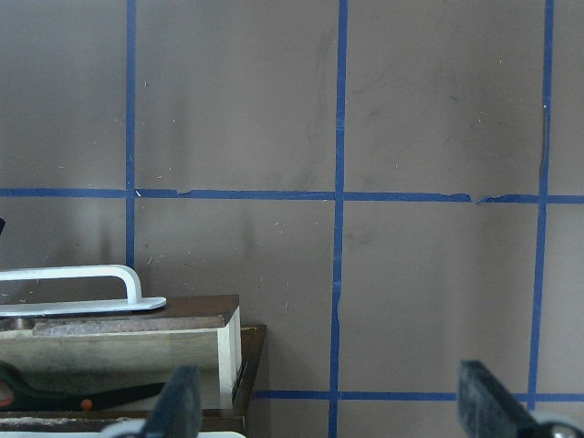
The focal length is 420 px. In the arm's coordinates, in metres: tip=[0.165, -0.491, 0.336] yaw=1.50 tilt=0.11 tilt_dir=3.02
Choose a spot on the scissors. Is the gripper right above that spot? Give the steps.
Scissors: pixel (23, 397)
Where the gripper would land: (305, 271)
Error right in the picture ≈ -0.254 m
Error up in the picture ≈ -0.092 m
Picture right, in the arm's axes = (cos(yaw), sin(yaw)) = (cos(1.50), sin(1.50)) = (0.071, 0.997)
Picture up, in the arm's axes = (-sin(yaw), cos(yaw)) = (-0.997, 0.071)
Move = error right · picture right + error up · picture up = -0.254 · (0.071, 0.997) + (-0.092) · (-0.997, 0.071) = (0.074, -0.260) m
Target = tip + move = (0.165, -0.491) + (0.074, -0.260) = (0.239, -0.751) m
Distance to move = √(0.074² + (-0.260)²) = 0.270 m
Lined up (within 0.02 m)? 0.270 ≥ 0.02, so no
